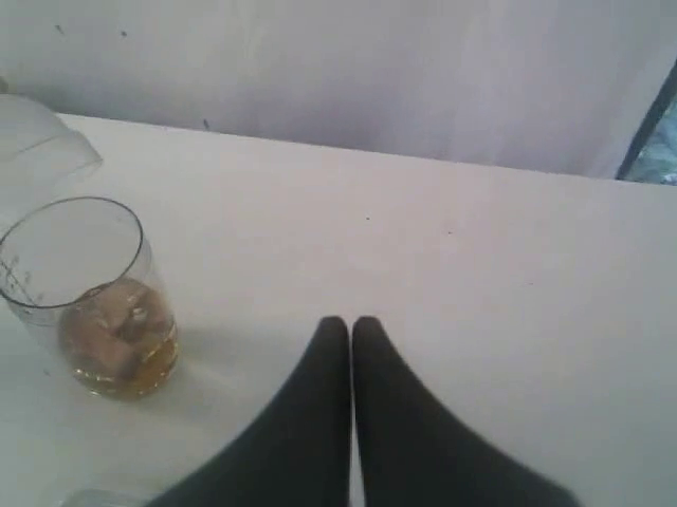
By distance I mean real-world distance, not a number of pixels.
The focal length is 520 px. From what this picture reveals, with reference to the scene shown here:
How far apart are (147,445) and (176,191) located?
0.891ft

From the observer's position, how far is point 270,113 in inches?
25.94

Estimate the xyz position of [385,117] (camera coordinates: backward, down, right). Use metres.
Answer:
(-0.639, -0.136, 0.059)

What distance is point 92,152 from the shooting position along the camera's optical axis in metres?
0.60

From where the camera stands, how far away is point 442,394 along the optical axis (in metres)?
0.42

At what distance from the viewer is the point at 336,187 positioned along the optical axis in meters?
0.58

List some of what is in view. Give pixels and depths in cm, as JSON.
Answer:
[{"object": "measuring cup", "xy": [90, 299], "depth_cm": 31.1}]

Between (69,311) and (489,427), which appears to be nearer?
(69,311)

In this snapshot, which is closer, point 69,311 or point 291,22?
point 69,311

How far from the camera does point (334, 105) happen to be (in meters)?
0.64

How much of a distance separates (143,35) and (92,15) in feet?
0.20

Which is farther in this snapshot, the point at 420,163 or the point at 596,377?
the point at 420,163

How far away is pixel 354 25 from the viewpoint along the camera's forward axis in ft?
1.84

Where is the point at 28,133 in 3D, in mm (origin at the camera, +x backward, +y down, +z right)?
(-621, -113, -365)

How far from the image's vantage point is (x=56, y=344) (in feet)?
1.08

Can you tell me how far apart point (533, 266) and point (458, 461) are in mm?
481

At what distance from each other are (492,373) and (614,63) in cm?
35.8

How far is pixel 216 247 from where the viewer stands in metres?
0.51
